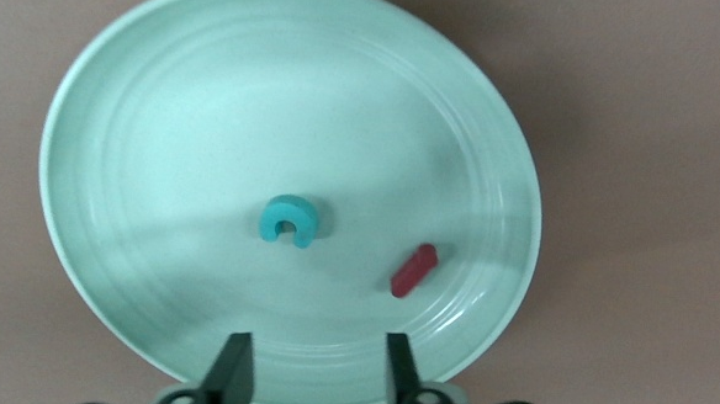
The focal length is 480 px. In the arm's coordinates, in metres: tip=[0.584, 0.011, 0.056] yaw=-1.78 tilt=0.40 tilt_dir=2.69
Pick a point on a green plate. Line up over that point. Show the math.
Green plate: pixel (236, 92)
Spot straight below the gripper: (336, 259)
Gap right in the image ~ -0.037 m
Gap up in the image ~ 0.076 m
Image right, in the arm's axes = (cos(yaw), sin(yaw)) = (cos(-1.78), sin(-1.78)) = (-0.208, -0.978)
Image up, in the arm's axes = (-sin(yaw), cos(yaw)) = (0.978, -0.208)
Move = gap right * image right + gap up * image up = -0.037 * (-0.208, -0.978) + 0.076 * (0.978, -0.208) = (0.082, 0.020) m
Goal = tip + move = (0.584, 0.011) + (0.082, 0.020) = (0.666, 0.031) m
Length of the move = sqrt(0.082**2 + 0.020**2) = 0.084 m
Lined up before the move (within 0.02 m)? 0.084 >= 0.02, so no
